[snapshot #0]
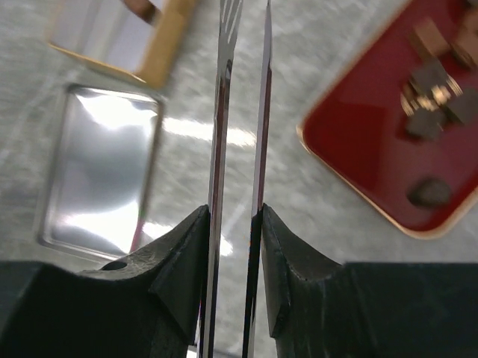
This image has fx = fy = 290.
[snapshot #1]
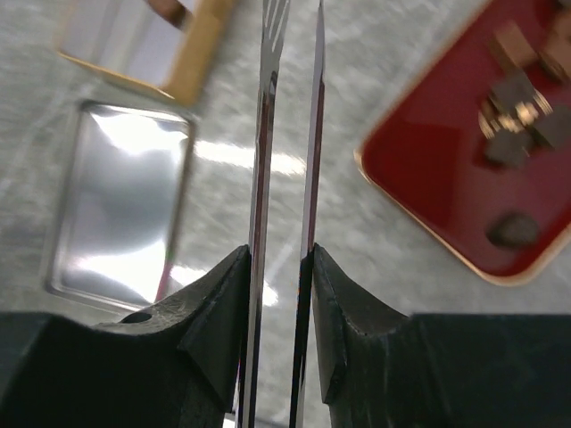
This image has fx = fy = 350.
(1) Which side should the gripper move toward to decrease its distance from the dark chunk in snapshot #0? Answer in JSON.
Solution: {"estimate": "right"}
